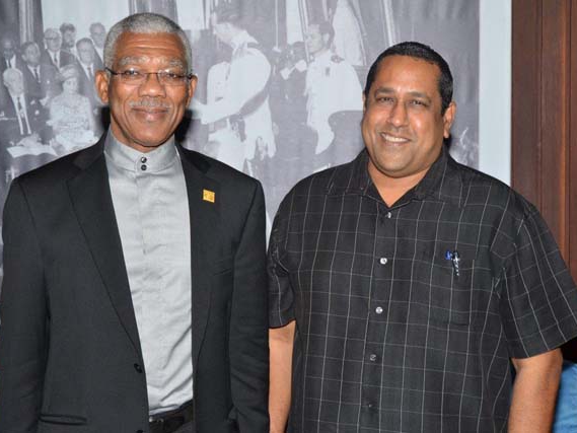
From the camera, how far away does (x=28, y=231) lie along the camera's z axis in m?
1.73

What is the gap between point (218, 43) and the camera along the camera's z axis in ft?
9.31

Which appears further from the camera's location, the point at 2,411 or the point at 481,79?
the point at 481,79

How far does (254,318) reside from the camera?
77.7 inches

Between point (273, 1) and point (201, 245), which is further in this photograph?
point (273, 1)

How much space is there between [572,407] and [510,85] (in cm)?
114

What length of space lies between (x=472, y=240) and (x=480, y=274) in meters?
0.08

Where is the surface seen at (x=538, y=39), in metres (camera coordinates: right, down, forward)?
(0.89, -0.63, 2.75)

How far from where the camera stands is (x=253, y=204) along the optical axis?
6.51ft

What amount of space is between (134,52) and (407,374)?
1.01 meters

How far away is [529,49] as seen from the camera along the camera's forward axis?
108 inches

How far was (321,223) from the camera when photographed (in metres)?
2.04

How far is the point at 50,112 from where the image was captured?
286cm

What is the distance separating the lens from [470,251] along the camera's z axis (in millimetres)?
1881

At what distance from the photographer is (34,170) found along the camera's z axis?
1.83 meters

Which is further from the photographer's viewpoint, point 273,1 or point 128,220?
point 273,1

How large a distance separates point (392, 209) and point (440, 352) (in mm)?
370

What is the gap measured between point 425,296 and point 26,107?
173cm

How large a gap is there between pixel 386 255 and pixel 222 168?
477 millimetres

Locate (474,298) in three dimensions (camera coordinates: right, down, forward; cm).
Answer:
(45, 20, 187)

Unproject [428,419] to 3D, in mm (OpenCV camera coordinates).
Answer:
(338, 489, 1863)
